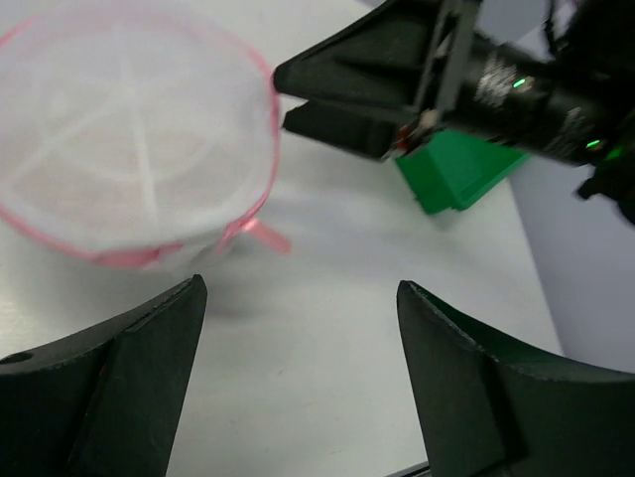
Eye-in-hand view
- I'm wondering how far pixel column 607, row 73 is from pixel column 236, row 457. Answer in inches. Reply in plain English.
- Somewhere around 14.2 inches.
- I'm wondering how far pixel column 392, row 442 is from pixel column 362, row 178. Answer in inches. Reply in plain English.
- Somewhere around 12.2 inches.
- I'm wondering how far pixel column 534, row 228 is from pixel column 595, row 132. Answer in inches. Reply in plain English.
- Somewhere around 22.7 inches.
